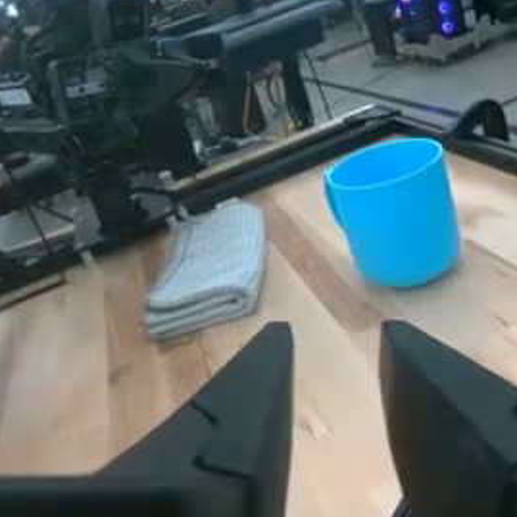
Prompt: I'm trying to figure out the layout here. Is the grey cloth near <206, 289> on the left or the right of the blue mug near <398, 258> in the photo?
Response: left

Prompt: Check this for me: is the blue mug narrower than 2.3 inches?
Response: no

